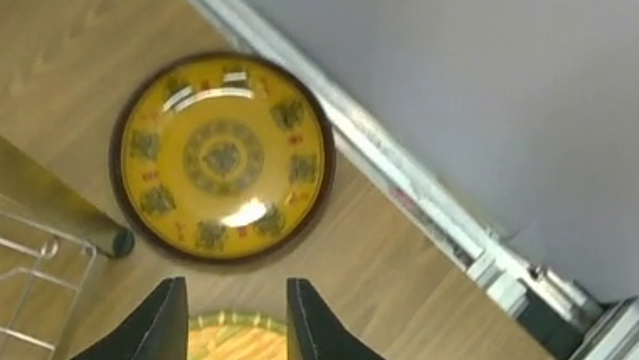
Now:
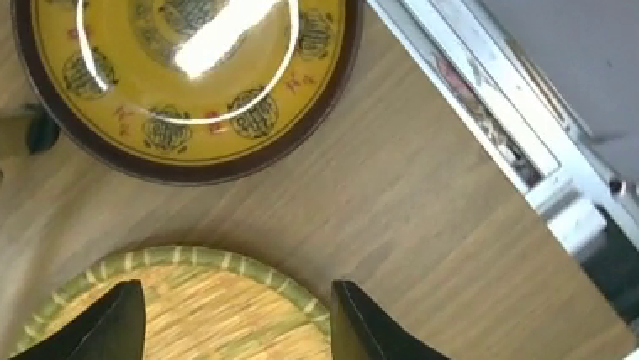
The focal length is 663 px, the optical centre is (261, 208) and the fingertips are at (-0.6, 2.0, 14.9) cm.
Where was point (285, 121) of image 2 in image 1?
[290, 224]
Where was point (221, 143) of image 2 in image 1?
[247, 242]
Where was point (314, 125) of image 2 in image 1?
[310, 223]
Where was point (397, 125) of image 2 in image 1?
[367, 225]
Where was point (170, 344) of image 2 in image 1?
out of view
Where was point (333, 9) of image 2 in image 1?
[316, 151]
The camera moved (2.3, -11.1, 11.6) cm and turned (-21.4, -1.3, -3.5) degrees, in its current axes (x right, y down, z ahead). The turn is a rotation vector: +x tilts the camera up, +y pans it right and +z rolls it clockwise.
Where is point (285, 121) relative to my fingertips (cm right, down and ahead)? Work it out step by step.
Same point in image 1: (290, 224)
Lens distortion: small
Corrected for the turn = (290, 224) rotated by (21.4, 1.3, 3.5) degrees = (314, -31)
Shift in y = -31 - 121 = -152 px
Pixels from centre = -31 - 208 = -239 px
Depth = (focal length * move down - pixels from centre * move ahead) / shift = (663 * (-11.1) - (-239) * 11.6) / (-152) = (-7359.3 - (-2772.4)) / (-152) = -4586.9 / (-152) = 30.2 cm
Right of the camera = (x - centre x) * depth / focal length = (285 - 261) * 30.2 / 663 = 1.1 cm
Down from the camera = (y - centre y) * depth / focal length = (121 - 208) * 30.2 / 663 = -4.0 cm
From the fingertips = (right, down, depth) - fingertips = (1.1, -4.0, 30.2) - (-0.6, 2.0, 14.9) = (1.7, -6.0, 15.3) cm
Between the fingers? no
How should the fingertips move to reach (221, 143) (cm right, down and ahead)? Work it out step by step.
Same point in image 1: (247, 242)
Lens distortion: small
Corrected for the turn = (247, 242) rotated by (21.4, 1.3, 3.5) degrees = (268, -14)
Shift in y = -14 - 143 = -157 px
Pixels from centre = -14 - 208 = -222 px
Depth = (focal length * move down - pixels from centre * move ahead) / shift = (663 * (-11.1) - (-222) * 11.6) / (-157) = (-7359.3 - (-2575.2)) / (-157) = -4784.1 / (-157) = 30.5 cm
Right of the camera = (x - centre x) * depth / focal length = (221 - 261) * 30.5 / 663 = -1.8 cm
Down from the camera = (y - centre y) * depth / focal length = (143 - 208) * 30.5 / 663 = -3.0 cm
From the fingertips = (right, down, depth) - fingertips = (-1.8, -3.0, 30.5) - (-0.6, 2.0, 14.9) = (-1.2, -5.0, 15.6) cm
Between the fingers? no
